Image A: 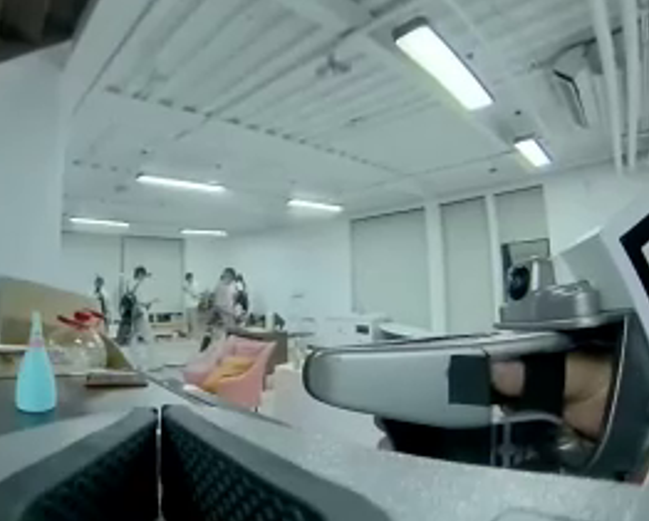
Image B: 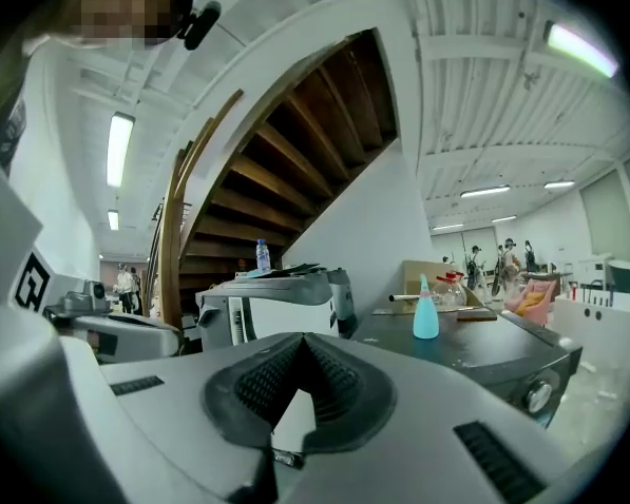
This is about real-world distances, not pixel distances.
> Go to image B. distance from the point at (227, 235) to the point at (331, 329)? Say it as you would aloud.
One hundred seventeen centimetres.
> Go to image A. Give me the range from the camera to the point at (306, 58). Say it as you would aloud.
Two hundred forty-five centimetres.
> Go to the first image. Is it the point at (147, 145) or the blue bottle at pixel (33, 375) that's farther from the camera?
The point at (147, 145).
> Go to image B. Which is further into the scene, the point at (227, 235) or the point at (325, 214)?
The point at (325, 214).
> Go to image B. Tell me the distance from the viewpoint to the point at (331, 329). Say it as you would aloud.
Sixty-nine centimetres.
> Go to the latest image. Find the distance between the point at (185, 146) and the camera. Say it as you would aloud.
One hundred thirteen centimetres.
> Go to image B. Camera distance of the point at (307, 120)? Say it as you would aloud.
Ninety-three centimetres.
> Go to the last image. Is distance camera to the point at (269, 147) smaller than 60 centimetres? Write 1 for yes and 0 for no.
0
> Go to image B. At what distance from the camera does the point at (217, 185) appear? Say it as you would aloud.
Ninety centimetres.
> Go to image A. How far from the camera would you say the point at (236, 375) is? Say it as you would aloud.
Three hundred forty-six centimetres.
